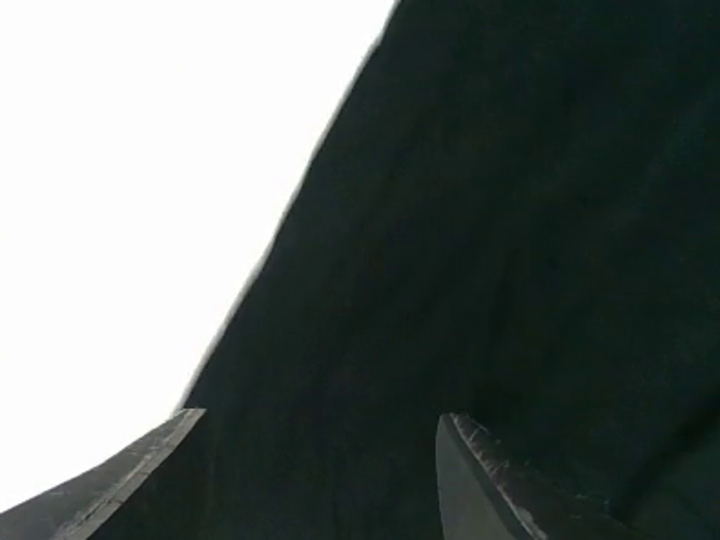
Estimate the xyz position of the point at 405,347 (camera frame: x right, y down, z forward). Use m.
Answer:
(0.015, 0.026, 0.238)

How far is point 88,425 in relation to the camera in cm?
25.8

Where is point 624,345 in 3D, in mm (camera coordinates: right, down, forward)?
(89, 25, 239)

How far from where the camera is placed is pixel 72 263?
0.238 m

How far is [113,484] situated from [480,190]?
0.159m

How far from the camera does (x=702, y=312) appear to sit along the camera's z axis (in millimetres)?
236

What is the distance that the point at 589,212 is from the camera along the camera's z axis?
0.231 meters

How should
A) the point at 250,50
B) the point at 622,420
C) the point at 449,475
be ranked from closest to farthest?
the point at 449,475 → the point at 250,50 → the point at 622,420

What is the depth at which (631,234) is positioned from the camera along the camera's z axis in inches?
9.13

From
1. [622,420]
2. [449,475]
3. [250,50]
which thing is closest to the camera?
[449,475]

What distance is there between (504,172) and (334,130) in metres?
0.054

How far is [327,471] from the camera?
9.59 inches

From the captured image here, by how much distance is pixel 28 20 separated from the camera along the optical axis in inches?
8.48

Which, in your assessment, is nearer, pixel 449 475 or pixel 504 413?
pixel 449 475

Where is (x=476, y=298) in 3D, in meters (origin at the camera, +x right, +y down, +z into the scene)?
(0.038, 0.010, 0.237)

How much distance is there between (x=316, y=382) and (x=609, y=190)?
0.113 meters

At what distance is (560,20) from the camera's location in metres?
0.217

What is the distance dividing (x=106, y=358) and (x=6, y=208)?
60 millimetres

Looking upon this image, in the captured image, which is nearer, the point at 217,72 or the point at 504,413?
the point at 217,72

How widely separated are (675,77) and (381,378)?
12.9cm

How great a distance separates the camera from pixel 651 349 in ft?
0.782

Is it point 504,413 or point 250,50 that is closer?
point 250,50

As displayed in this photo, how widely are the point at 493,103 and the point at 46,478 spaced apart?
212 mm
